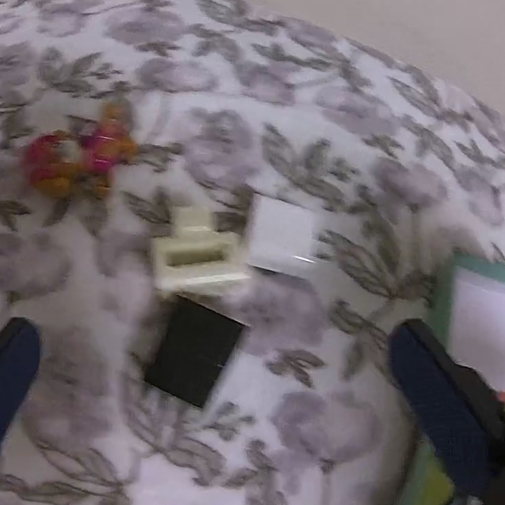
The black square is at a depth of 20.9 cm.
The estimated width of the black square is 3.4 cm.
